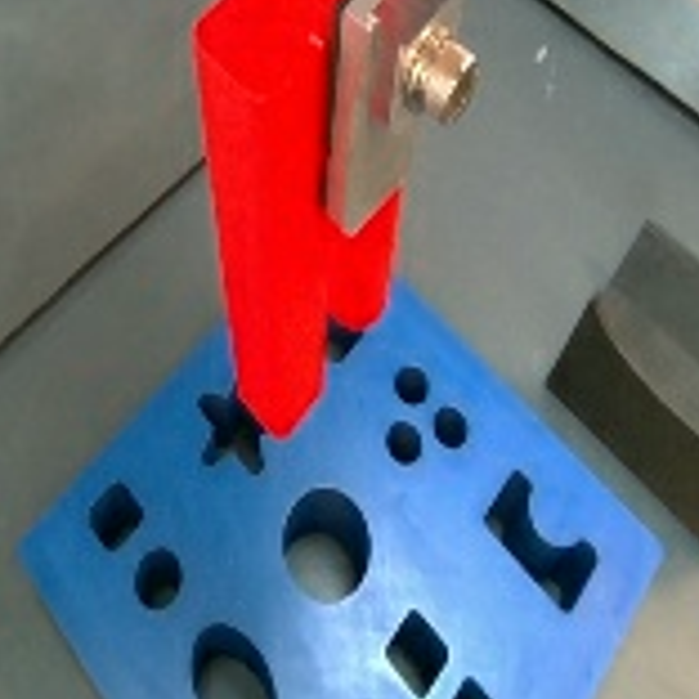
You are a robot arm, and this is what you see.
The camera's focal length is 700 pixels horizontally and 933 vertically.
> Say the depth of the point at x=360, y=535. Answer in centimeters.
Roughly 37.2cm.
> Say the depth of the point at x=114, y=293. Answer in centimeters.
Roughly 44.8cm.
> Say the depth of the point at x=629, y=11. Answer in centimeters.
Roughly 57.8cm.
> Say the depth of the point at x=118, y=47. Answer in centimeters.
Roughly 43.9cm.
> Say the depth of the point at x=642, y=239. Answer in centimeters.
Roughly 47.3cm.
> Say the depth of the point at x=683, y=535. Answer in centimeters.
Roughly 43.1cm.
